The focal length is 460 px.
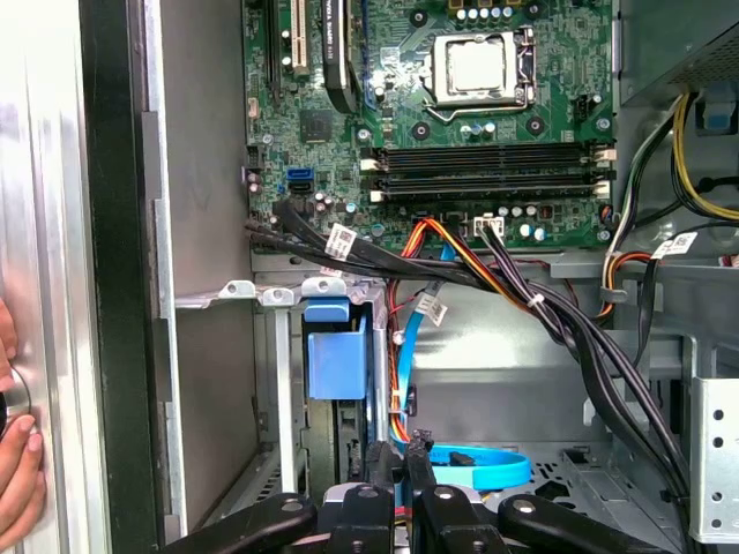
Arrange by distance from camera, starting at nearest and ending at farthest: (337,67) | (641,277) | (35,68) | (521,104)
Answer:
(337,67) < (641,277) < (521,104) < (35,68)

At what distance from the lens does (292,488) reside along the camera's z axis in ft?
0.60

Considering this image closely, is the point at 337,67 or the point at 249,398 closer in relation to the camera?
the point at 337,67

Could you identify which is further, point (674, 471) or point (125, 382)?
point (674, 471)

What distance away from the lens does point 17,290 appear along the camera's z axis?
1.170 ft

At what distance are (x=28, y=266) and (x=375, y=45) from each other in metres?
0.31

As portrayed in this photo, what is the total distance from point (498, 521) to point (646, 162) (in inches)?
10.53

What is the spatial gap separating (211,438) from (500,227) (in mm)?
208

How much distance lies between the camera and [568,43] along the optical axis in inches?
11.61

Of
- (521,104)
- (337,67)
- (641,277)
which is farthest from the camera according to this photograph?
(521,104)

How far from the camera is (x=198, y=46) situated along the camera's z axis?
0.813 feet

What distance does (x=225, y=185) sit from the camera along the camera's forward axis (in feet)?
0.92

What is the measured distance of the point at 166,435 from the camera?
0.567 feet

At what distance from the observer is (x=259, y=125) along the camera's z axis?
31.3cm

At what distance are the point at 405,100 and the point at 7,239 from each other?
32.5 cm

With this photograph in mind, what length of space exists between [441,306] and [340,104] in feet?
0.44

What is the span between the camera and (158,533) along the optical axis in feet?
0.56

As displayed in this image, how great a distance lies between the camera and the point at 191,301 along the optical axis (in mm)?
183

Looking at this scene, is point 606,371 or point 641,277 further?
point 641,277

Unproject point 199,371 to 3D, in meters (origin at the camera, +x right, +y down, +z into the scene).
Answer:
(-0.090, 0.047, 0.241)

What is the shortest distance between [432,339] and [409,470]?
0.20 m

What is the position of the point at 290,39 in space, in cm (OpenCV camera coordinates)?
(-5.3, -16.2, 30.3)

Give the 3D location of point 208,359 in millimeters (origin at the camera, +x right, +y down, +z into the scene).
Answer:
(-90, 43, 253)
